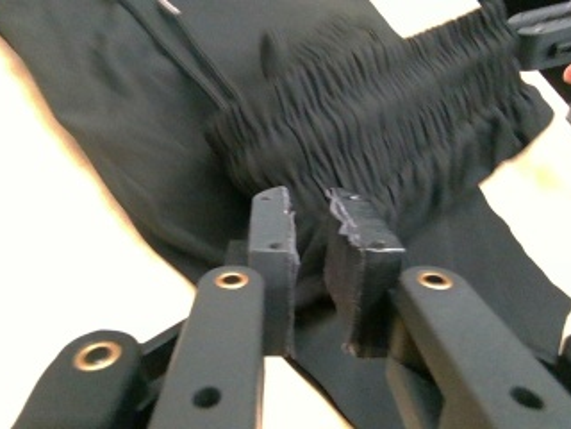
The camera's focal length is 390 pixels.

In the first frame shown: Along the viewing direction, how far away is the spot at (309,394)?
162 millimeters
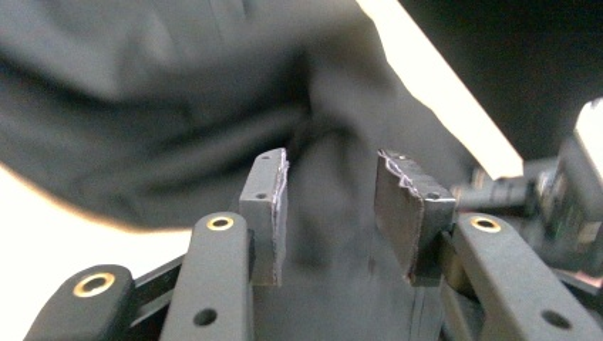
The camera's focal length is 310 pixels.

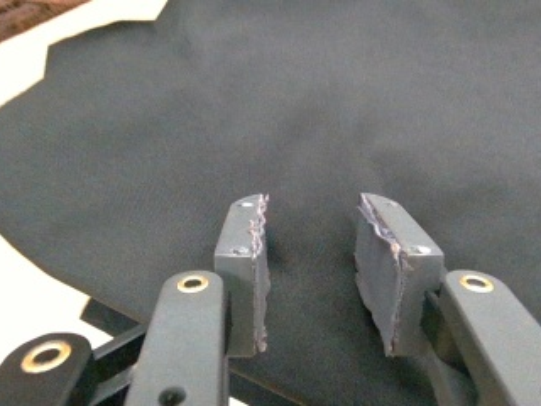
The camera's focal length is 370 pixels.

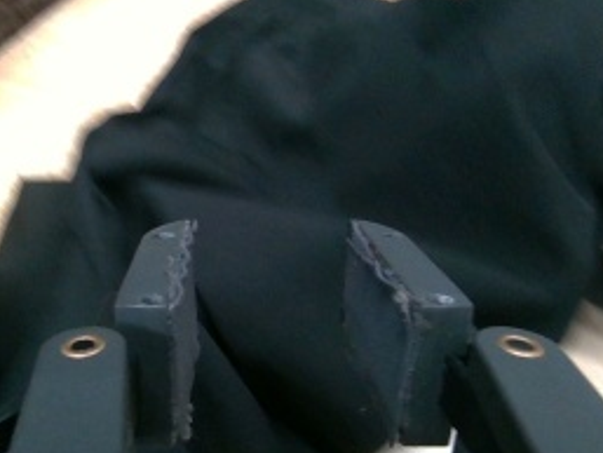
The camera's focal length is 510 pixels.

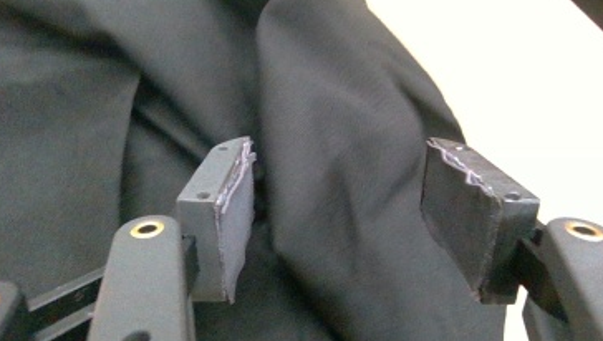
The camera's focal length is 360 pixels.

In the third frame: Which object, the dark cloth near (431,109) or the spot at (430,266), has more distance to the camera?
the dark cloth near (431,109)
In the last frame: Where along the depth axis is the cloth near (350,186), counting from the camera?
211 millimeters
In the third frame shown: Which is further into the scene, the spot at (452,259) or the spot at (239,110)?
the spot at (239,110)
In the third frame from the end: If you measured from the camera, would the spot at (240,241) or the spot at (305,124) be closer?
the spot at (240,241)
